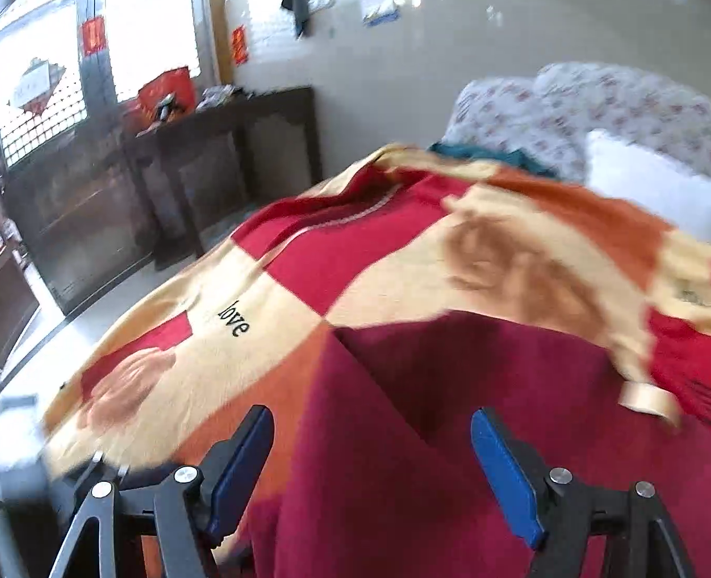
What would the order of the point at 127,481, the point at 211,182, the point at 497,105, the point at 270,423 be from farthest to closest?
the point at 211,182
the point at 497,105
the point at 127,481
the point at 270,423

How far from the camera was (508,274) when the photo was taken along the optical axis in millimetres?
255

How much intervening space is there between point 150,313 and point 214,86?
220.6 cm

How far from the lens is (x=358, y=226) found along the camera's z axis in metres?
0.35

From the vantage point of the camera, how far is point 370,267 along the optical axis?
275 millimetres

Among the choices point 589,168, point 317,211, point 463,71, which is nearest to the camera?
point 317,211

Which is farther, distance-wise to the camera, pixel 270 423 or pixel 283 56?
pixel 283 56

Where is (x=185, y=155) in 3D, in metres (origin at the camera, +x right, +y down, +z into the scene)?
(-0.751, -0.605, 1.188)

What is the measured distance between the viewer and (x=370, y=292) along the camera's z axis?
0.26 m

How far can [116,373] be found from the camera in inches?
10.24

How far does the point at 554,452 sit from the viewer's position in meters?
0.13

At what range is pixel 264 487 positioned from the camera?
0.565 ft

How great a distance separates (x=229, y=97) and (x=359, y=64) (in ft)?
2.21

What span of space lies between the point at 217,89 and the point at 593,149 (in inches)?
71.13

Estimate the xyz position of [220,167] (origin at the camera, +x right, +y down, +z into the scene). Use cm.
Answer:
(-95.0, -87.0, 200.4)

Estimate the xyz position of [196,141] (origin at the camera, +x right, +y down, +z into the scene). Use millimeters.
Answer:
(-709, -670, 1198)

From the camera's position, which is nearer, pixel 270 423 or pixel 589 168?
pixel 270 423

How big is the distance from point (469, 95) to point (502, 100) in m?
0.10

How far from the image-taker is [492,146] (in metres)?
0.70

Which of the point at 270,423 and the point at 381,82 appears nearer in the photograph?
the point at 270,423

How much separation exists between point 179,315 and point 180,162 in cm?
118.4

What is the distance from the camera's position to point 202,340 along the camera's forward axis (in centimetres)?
26.5

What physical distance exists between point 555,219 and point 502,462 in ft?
1.06
